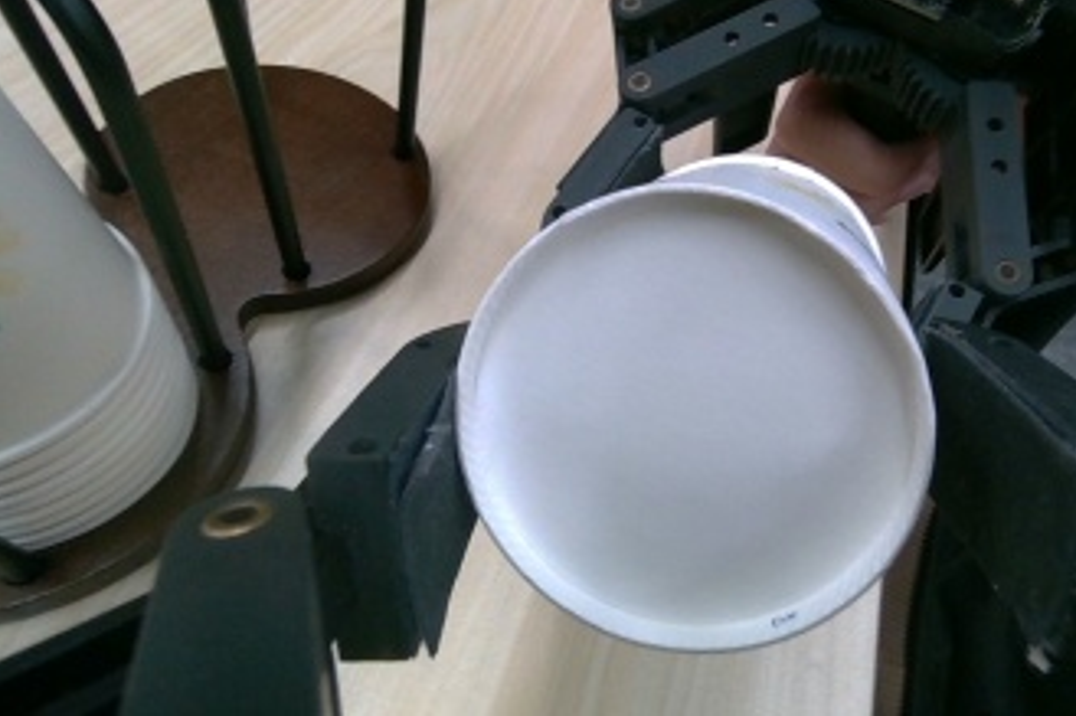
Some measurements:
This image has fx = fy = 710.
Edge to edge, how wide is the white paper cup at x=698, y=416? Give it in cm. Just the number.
5.2
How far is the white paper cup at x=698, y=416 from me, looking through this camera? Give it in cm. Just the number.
8.1
